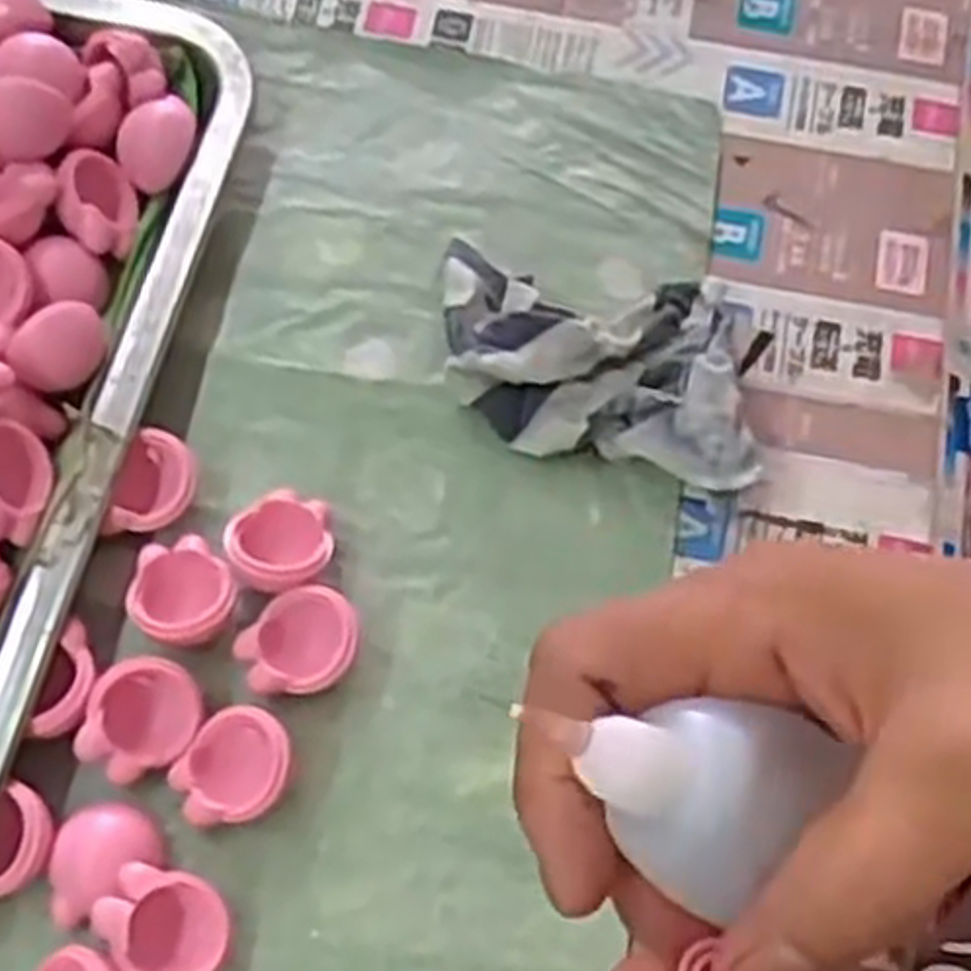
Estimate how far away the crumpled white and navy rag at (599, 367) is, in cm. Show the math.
Opposite edges: (444, 340), (742, 395)
True size ≈ 9.0 cm
Size in pixels = √((742 - 444)² + (395 - 340)²) = 303 px
Focal length ≈ 1330 px
Depth = focal length × true size / size in pixels = 1330 × 9.0 / 303 = 39.5 cm
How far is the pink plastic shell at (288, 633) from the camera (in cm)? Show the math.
Opposite edges: (234, 640), (359, 640)
True size ≈ 3.4 cm
Size in pixels = 359 - 234 = 125 px
Depth = focal length × true size / size in pixels = 1330 × 3.4 / 125 = 36.2 cm
